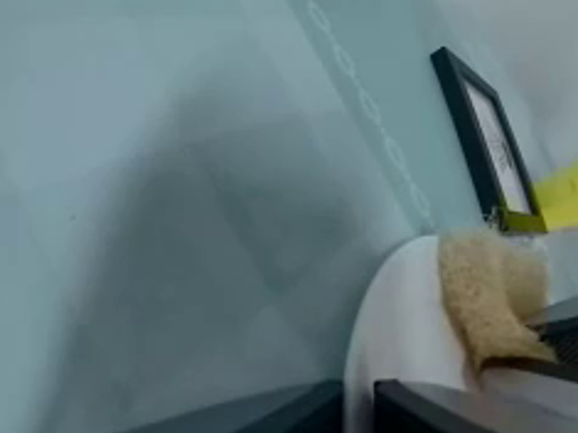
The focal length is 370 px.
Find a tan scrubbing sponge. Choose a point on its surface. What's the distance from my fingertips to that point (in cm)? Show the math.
Where the fingertips would meet: pixel (373, 376), depth ≈ 11.0 cm
Tan scrubbing sponge: pixel (493, 284), depth ≈ 15.6 cm
Ahead = object depth − fingertip depth = 15.6 − 11.0 = 4.6 cm
Right of the fingertips ≈ 5.6 cm
Down from the fingertips ≈ -1.9 cm
Total distance = √(ahead² + right² + down²) = √(4.6² + 5.6² + (-1.9)²) = 7.5 cm
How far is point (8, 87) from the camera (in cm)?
6.8
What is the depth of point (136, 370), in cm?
7.2
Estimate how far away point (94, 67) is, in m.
0.09
